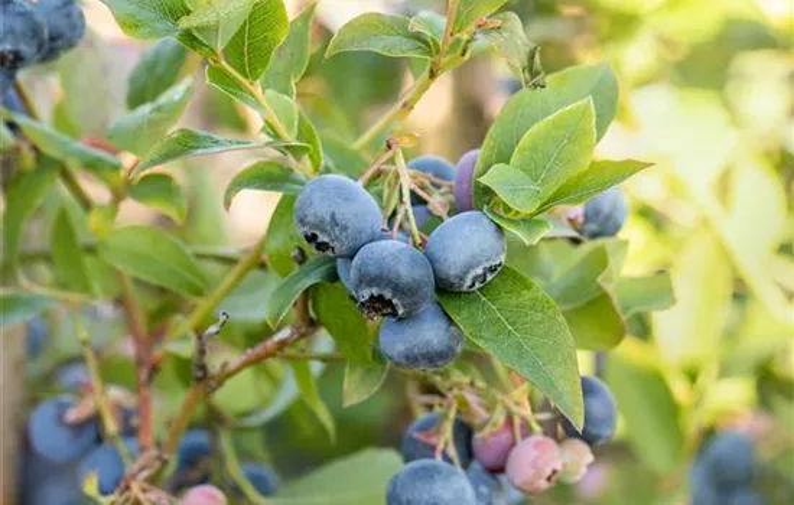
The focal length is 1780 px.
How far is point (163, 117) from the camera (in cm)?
36.2
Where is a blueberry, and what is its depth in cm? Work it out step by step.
Position in the image: (337, 215)
Edges: (298, 196), (377, 237)
Size in the image = √((377 − 298)² + (237 − 196)²) = 89 px
Actual size ≈ 1.5 cm
Depth = focal length × actual size ÷ size in the image = 1780 × 1.5 ÷ 89 = 30.0 cm
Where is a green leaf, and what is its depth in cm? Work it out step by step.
Position in the image: (197, 147)
Edges: (136, 166), (306, 146)
Size in the image = √((306 − 136)² + (166 − 146)²) = 171 px
Actual size ≈ 3.0 cm
Depth = focal length × actual size ÷ size in the image = 1780 × 3.0 ÷ 171 = 31.2 cm
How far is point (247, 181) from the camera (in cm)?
33.2
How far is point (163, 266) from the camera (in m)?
0.398
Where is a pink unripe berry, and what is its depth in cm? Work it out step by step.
Position in the image: (534, 465)
Edges: (518, 488), (552, 439)
Size in the image = √((552 − 518)² + (488 − 439)²) = 60 px
Actual size ≈ 1.2 cm
Depth = focal length × actual size ÷ size in the image = 1780 × 1.2 ÷ 60 = 35.6 cm
